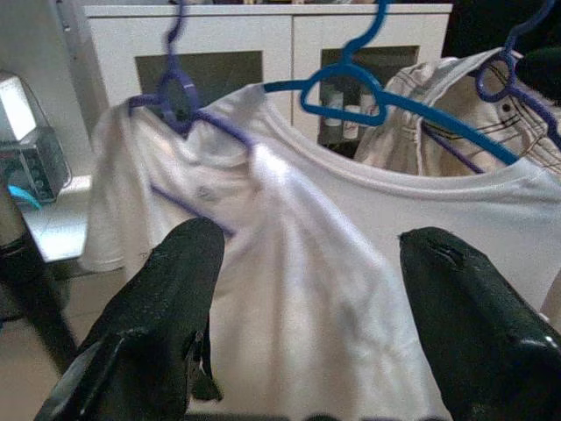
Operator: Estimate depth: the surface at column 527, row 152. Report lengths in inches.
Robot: The surface at column 527, row 152 appears at a camera distance of 15.2 in.
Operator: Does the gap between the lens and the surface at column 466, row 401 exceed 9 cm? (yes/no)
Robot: no
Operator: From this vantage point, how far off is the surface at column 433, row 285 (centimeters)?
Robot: The distance from the camera to the surface at column 433, row 285 is 8.2 cm.
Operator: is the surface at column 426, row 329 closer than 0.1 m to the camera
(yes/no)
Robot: yes
